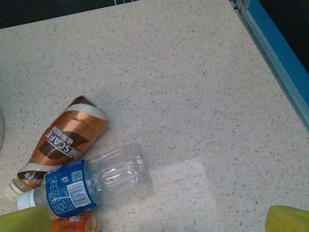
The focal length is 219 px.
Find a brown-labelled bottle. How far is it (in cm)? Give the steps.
Pixel: (64, 139)
Edges: (17, 193), (97, 107)
Size in pixels = sqrt((97 - 17)^2 + (193 - 107)^2) = 117 px
Real size ≈ 14.9 cm
Depth = focal length * real size / size in pixels = 219 * 14.9 / 117 = 27.9 cm
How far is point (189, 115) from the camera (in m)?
0.34
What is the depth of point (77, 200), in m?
0.24
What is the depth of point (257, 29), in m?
0.44
